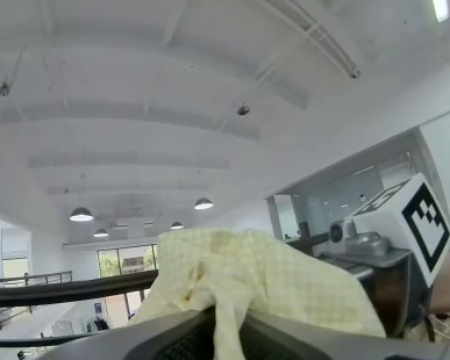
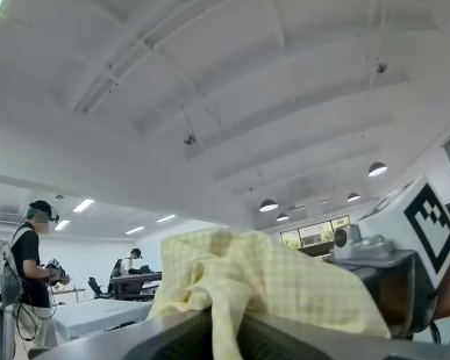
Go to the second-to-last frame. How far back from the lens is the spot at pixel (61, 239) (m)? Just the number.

5.00

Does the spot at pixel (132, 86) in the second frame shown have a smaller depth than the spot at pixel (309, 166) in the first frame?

yes

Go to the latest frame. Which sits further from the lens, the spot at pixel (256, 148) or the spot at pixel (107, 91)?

spot at pixel (256, 148)

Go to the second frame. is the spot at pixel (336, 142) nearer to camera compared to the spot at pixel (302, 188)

yes

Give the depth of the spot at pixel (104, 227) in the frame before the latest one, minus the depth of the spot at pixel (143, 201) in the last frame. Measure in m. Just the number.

3.22

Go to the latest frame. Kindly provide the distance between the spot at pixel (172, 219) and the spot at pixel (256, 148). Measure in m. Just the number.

3.57

